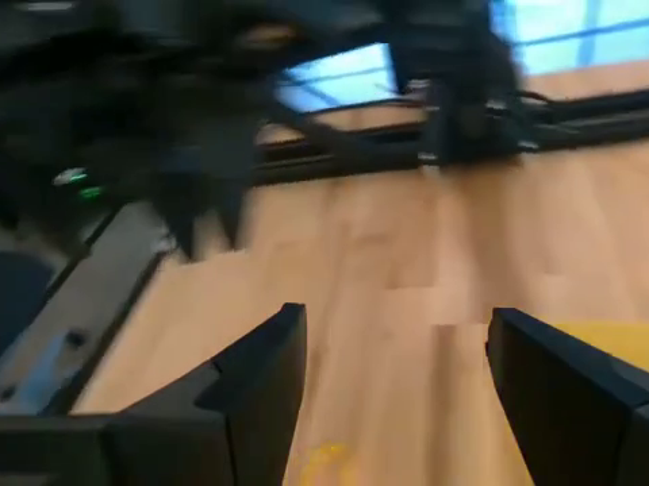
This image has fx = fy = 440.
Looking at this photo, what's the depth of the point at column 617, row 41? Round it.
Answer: roughly 225cm
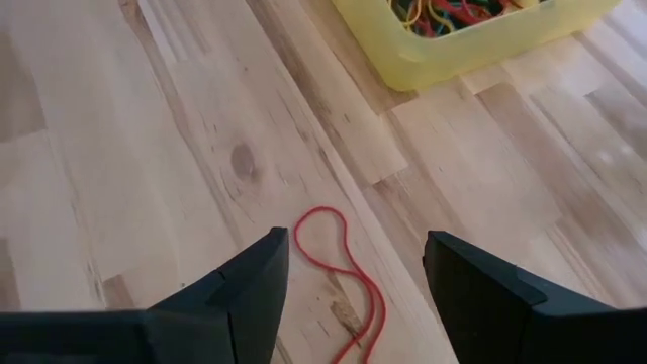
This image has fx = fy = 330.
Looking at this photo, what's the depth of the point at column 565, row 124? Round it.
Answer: roughly 27cm
